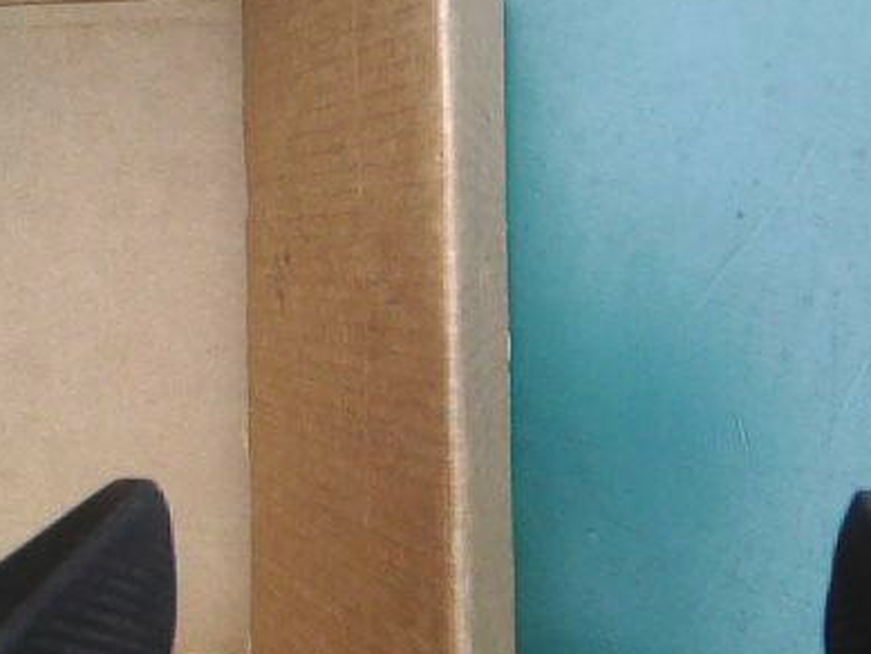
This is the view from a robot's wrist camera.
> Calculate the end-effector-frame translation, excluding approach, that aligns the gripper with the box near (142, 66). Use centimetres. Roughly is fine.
10 cm to the left and 2 cm up
